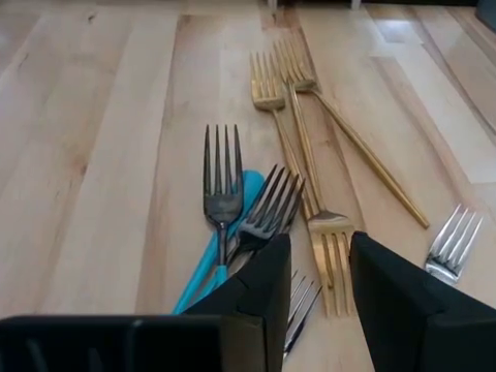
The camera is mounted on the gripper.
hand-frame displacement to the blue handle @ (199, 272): left 6.2 centimeters; down 5.3 centimeters; forward 6.0 centimeters
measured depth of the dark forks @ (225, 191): 22.3 centimeters
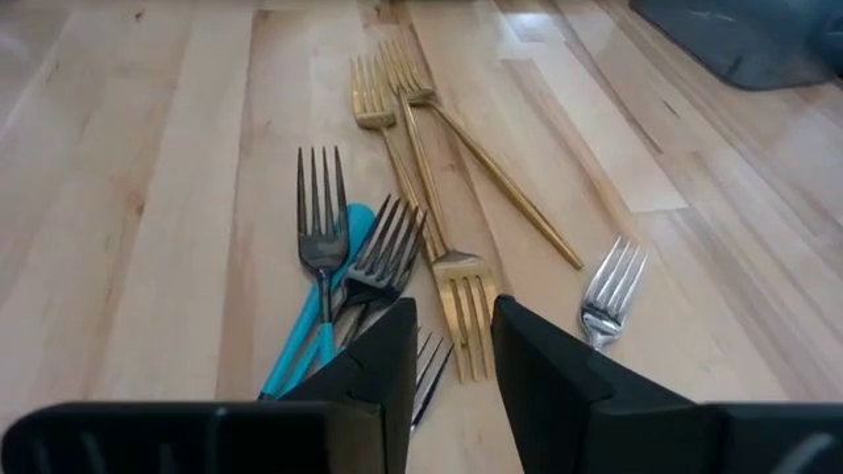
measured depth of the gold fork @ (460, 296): 19.5 centimeters
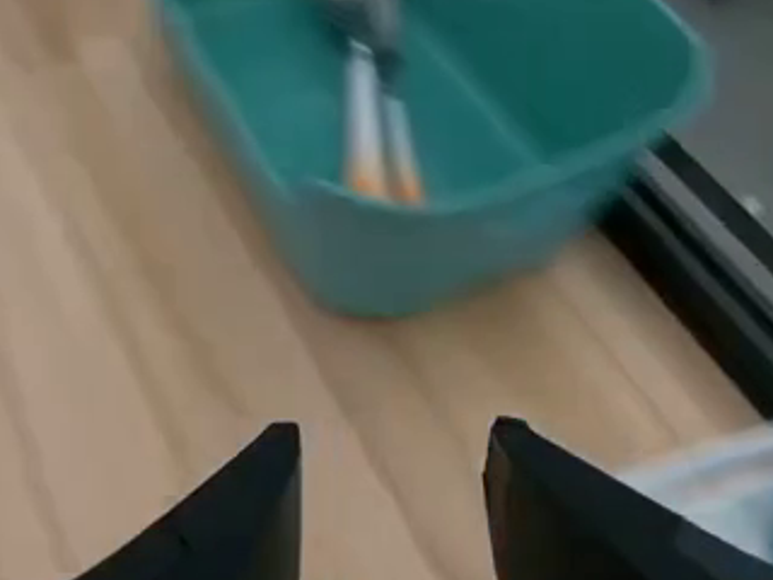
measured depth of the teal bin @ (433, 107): 33.0 centimeters
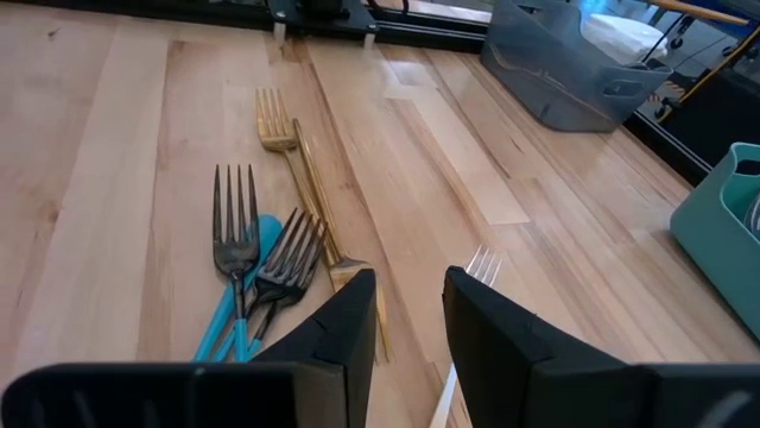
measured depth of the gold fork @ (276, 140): 29.5 centimeters
